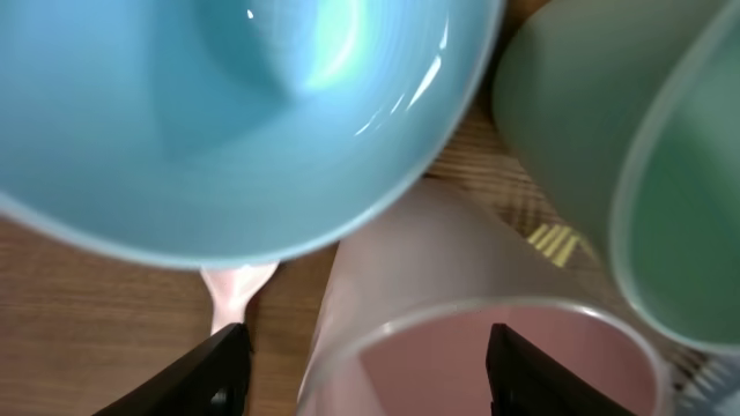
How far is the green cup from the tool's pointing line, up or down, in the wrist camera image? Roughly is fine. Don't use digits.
up sixty-four millimetres
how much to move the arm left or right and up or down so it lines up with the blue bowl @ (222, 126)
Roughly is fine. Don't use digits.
left thirty-seven millimetres; up forty-nine millimetres
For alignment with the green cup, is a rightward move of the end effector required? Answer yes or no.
yes
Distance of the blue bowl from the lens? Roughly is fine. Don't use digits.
ninety-six millimetres
